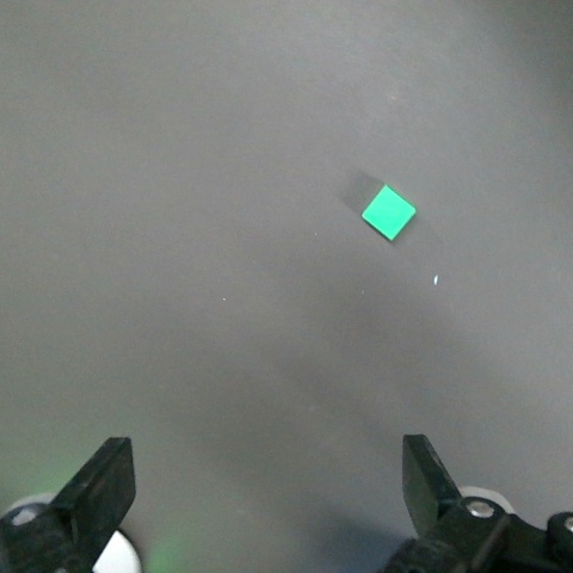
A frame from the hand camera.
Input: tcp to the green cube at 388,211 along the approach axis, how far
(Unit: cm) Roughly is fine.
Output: 29 centimetres
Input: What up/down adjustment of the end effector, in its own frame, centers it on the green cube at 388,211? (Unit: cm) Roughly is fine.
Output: up 11 centimetres
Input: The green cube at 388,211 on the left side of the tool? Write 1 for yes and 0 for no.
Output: 0
